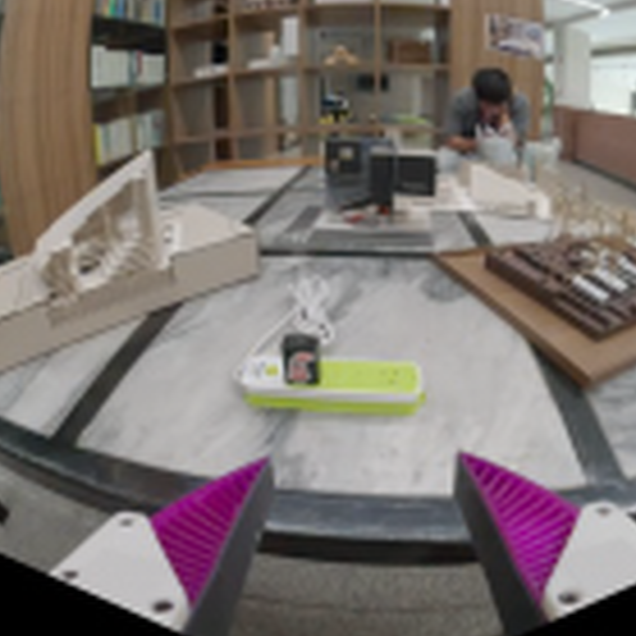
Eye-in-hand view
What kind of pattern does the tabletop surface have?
grey marble-like veining
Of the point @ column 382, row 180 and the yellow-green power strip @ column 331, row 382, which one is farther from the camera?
the point @ column 382, row 180
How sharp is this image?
It's low resolution and soft, with fine details blurred.
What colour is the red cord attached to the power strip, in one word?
White
